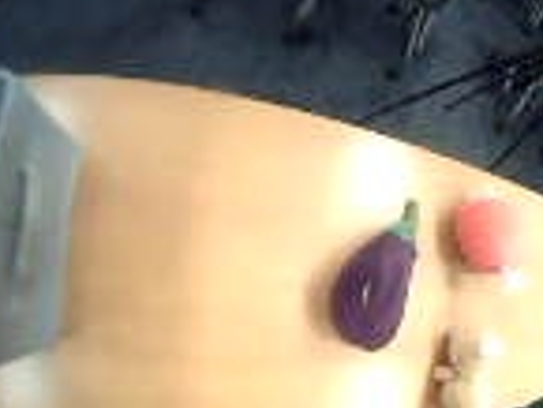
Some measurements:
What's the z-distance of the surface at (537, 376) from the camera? Close to 32.4 cm.
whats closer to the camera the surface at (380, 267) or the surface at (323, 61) It's the surface at (380, 267).
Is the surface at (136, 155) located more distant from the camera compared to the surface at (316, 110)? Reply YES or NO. NO
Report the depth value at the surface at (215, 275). That's 31.1 cm.
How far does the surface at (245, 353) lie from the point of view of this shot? About 29.0 cm.
